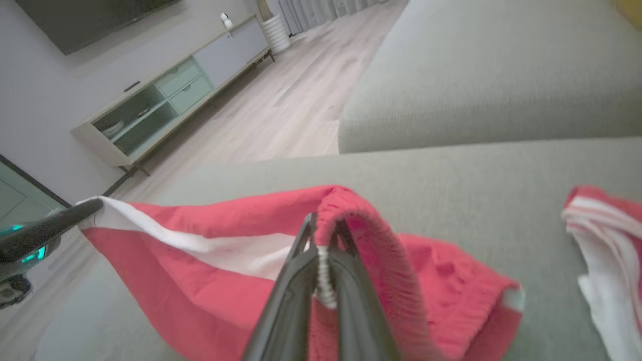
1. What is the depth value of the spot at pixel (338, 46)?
roughly 2.258 m
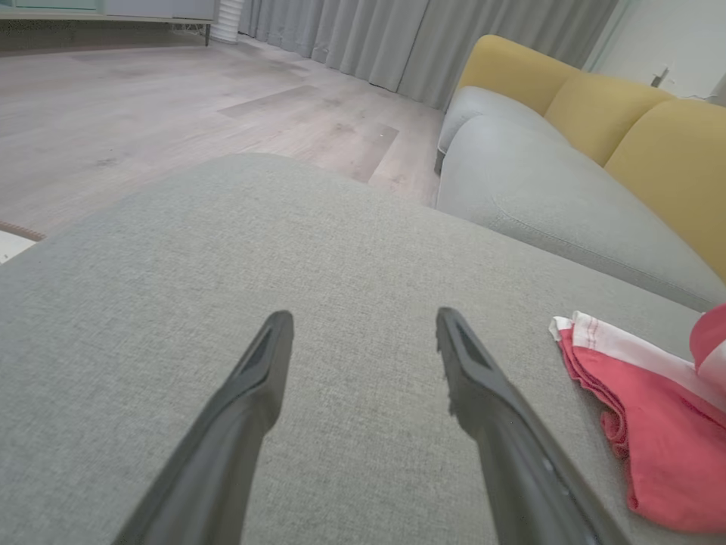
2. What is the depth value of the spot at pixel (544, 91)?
roughly 2.519 m
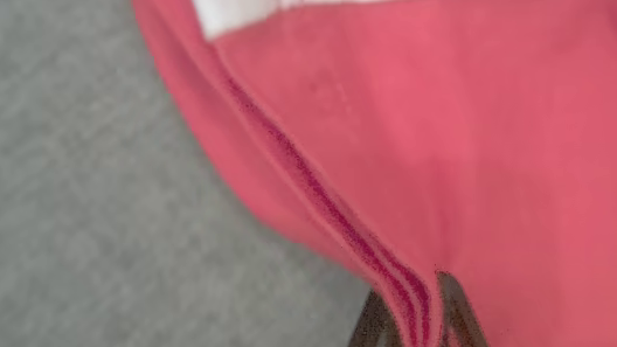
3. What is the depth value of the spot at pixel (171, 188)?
roughly 0.098 m
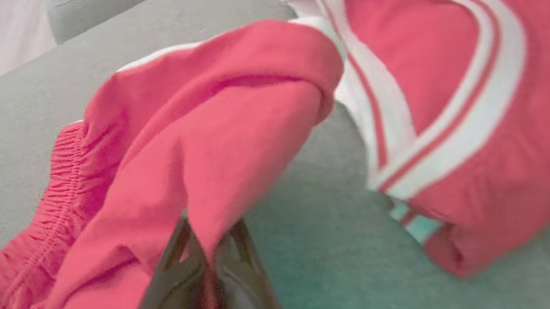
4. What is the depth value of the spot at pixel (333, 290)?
roughly 0.153 m
